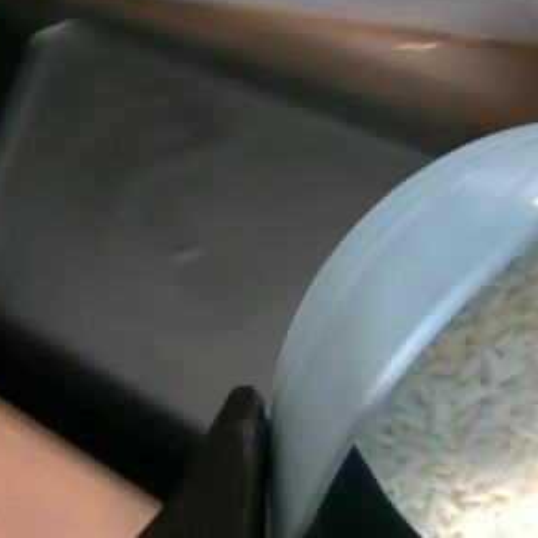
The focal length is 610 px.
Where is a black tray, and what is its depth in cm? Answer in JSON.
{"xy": [151, 177], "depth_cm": 29.6}
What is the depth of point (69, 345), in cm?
30.4
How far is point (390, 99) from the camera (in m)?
0.267
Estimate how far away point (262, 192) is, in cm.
27.9
